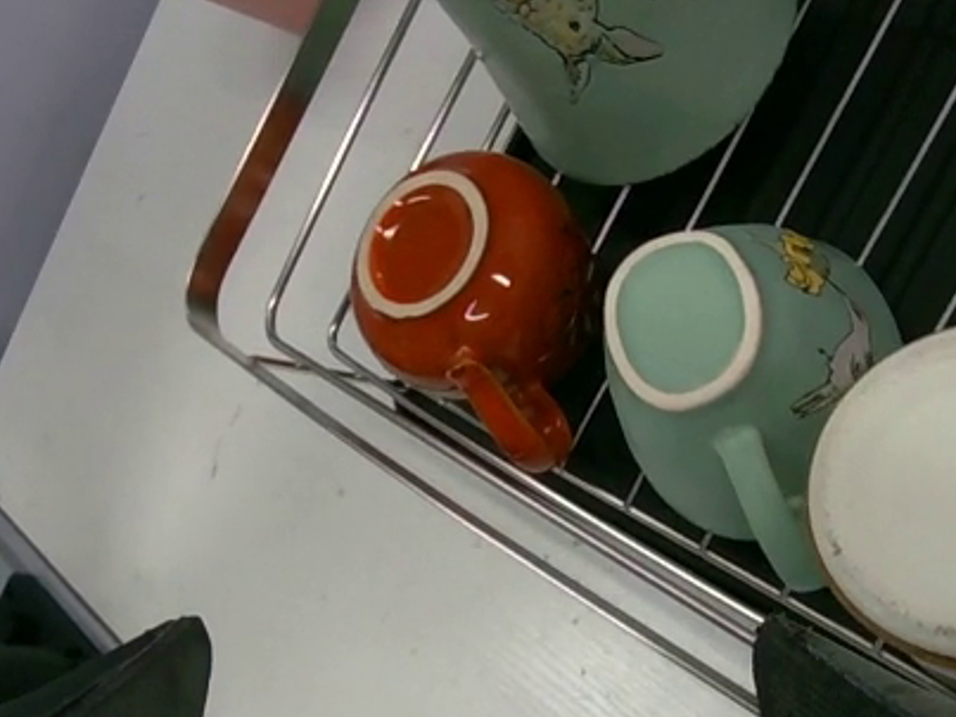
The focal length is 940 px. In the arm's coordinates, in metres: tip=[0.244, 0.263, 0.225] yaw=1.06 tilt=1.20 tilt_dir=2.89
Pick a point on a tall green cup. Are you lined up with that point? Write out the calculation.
Tall green cup: at (620, 10)
Going straight down, the gripper lands at: (825, 674)
Gap right in the image ~ -0.005 m
Gap up in the image ~ 0.175 m
Image right, in the arm's axes = (cos(yaw), sin(yaw)) = (cos(1.06), sin(1.06)) = (0.489, 0.872)
Image up, in the arm's axes = (-sin(yaw), cos(yaw)) = (-0.872, 0.489)
Move = gap right * image right + gap up * image up = -0.005 * (0.489, 0.872) + 0.175 * (-0.872, 0.489) = (-0.155, 0.081) m
New position = tip + move = (0.244, 0.263) + (-0.155, 0.081) = (0.089, 0.344) m
Length of the move = sqrt((-0.155)**2 + 0.081**2) = 0.175 m
Lined up (within 0.02 m)? 0.175 >= 0.02, so no
